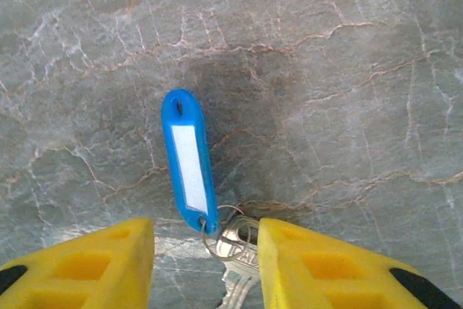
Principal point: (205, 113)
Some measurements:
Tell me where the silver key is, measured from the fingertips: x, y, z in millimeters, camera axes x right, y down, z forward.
12, 24, 22
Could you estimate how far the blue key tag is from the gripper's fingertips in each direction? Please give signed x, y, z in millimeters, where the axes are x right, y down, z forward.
-7, -35, 0
